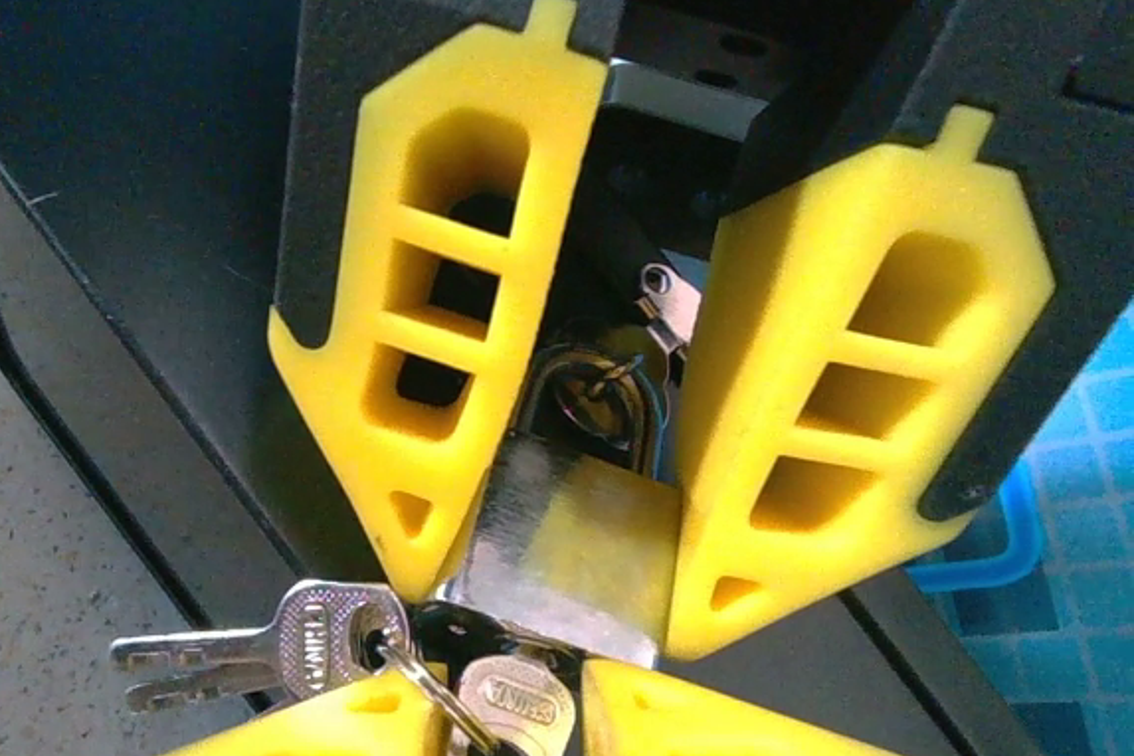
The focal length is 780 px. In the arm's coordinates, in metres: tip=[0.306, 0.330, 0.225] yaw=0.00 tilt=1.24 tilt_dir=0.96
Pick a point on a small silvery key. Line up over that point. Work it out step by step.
Small silvery key: at (521, 729)
Where the gripper would land: (515, 697)
Offset right in the image ≈ 0.000 m
Offset up in the image ≈ -0.004 m
Image right, in the arm's axes = (cos(yaw), sin(yaw)) = (cos(0.00), sin(0.00)) = (1.000, 0.000)
Image up, in the arm's axes = (-sin(yaw), cos(yaw)) = (0.000, 1.000)
Move = offset right × image right + offset up × image up = 0.000 × (1.000, 0.000) + (-0.004) × (0.000, 1.000) = (0.000, -0.004) m
New position = tip + move = (0.306, 0.330) + (0.000, -0.004) = (0.306, 0.326) m
Distance to move = √(0.000² + (-0.004)²) = 0.004 m
Lined up already (within 0.02 m)? 0.004 < 0.02, so yes
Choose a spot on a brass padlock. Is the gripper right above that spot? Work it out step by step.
Brass padlock: at (576, 545)
Where the gripper would land: (515, 697)
Offset right in the image ≈ -0.005 m (measured parallel to the ground, though from here the point appears right of the landing spot)
Offset up in the image ≈ 0.016 m
Image right, in the arm's axes = (cos(yaw), sin(yaw)) = (cos(0.00), sin(0.00)) = (1.000, 0.000)
Image up, in the arm's axes = (-sin(yaw), cos(yaw)) = (0.000, 1.000)
Move = offset right × image right + offset up × image up = -0.005 × (1.000, 0.000) + 0.016 × (0.000, 1.000) = (-0.005, 0.016) m
New position = tip + move = (0.306, 0.330) + (-0.005, 0.016) = (0.301, 0.346) m
Distance to move = √((-0.005)² + 0.016²) = 0.017 m
Lined up (within 0.02 m)? 0.017 < 0.02, so yes
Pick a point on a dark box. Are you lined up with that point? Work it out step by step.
Dark box: at (86, 224)
Where the gripper would land: (515, 697)
Offset right in the image ≈ -0.040 m
Offset up in the image ≈ 0.063 m
Image right, in the arm's axes = (cos(yaw), sin(yaw)) = (cos(0.00), sin(0.00)) = (1.000, 0.000)
Image up, in the arm's axes = (-sin(yaw), cos(yaw)) = (0.000, 1.000)
Move = offset right × image right + offset up × image up = -0.040 × (1.000, 0.000) + 0.063 × (0.000, 1.000) = (-0.040, 0.063) m
New position = tip + move = (0.306, 0.330) + (-0.040, 0.063) = (0.266, 0.393) m
Distance to move = √((-0.040)² + 0.063²) = 0.075 m
Lined up (within 0.02 m)? 0.075 ≥ 0.02, so no
